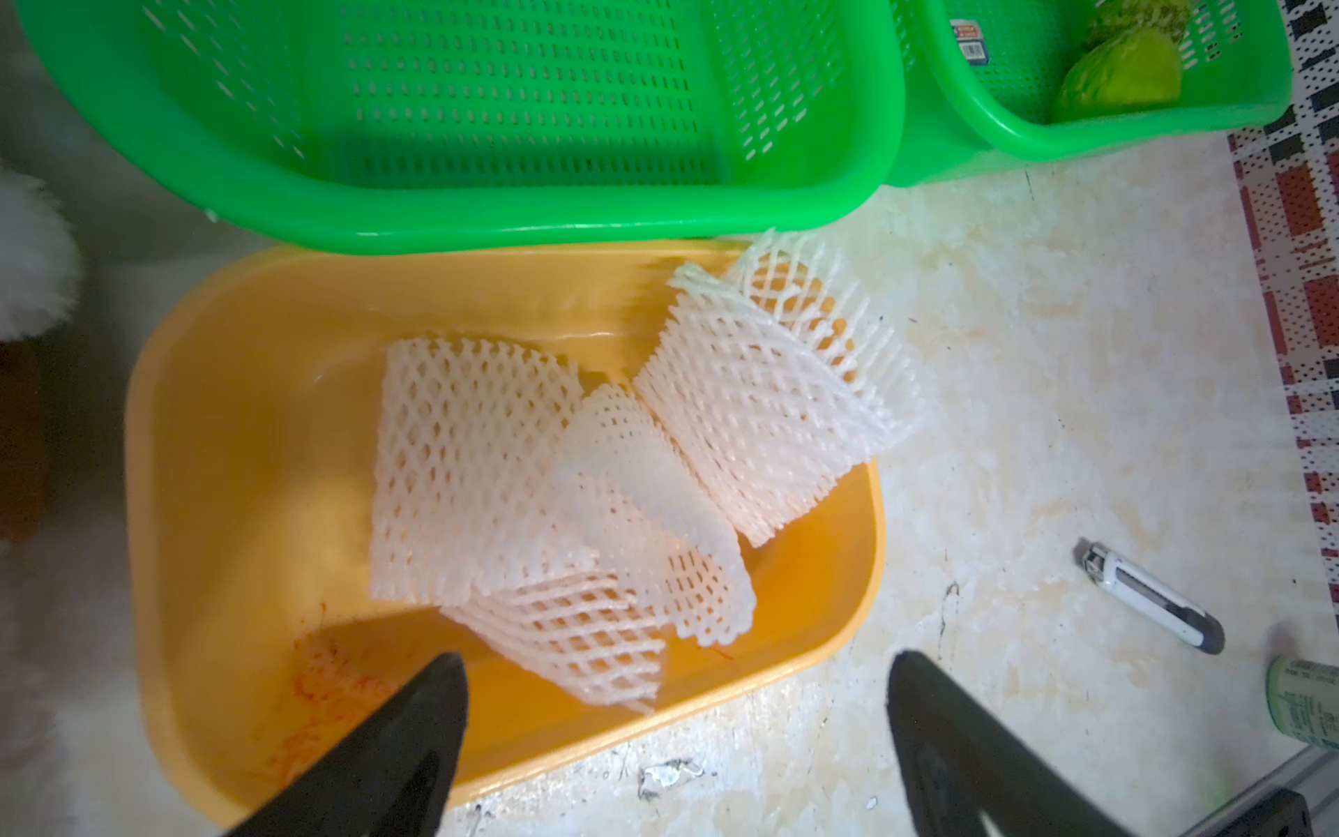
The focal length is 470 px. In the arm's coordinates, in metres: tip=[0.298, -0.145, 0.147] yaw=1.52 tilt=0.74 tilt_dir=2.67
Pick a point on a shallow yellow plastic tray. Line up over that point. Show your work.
Shallow yellow plastic tray: pixel (272, 655)
Spot straight below the gripper: (598, 607)
Gap right in the image ~ -0.105 m
Gap up in the image ~ -0.013 m
Image right, in the arm's axes = (cos(yaw), sin(yaw)) = (cos(1.52), sin(1.52)) = (0.051, 0.999)
Image up, in the arm's axes = (-sin(yaw), cos(yaw)) = (-0.999, 0.051)
Move = gap right * image right + gap up * image up = -0.105 * (0.051, 0.999) + (-0.013) * (-0.999, 0.051) = (0.008, -0.106) m
New position = tip + move = (0.298, -0.145) + (0.008, -0.106) = (0.306, -0.251) m
Distance to move = sqrt(0.008**2 + (-0.106)**2) = 0.106 m
Lined up before the move (within 0.02 m)? 0.106 >= 0.02, so no
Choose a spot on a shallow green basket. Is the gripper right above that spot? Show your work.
Shallow green basket: pixel (356, 126)
Spot straight below the gripper: (598, 607)
Gap right in the image ~ -0.106 m
Gap up in the image ~ 0.187 m
Image right, in the arm's axes = (cos(yaw), sin(yaw)) = (cos(1.52), sin(1.52)) = (0.051, 0.999)
Image up, in the arm's axes = (-sin(yaw), cos(yaw)) = (-0.999, 0.051)
Move = gap right * image right + gap up * image up = -0.106 * (0.051, 0.999) + 0.187 * (-0.999, 0.051) = (-0.192, -0.096) m
New position = tip + move = (0.298, -0.145) + (-0.192, -0.096) = (0.106, -0.241) m
Distance to move = sqrt((-0.192)**2 + (-0.096)**2) = 0.215 m
Lined up (within 0.02 m)? 0.215 >= 0.02, so no
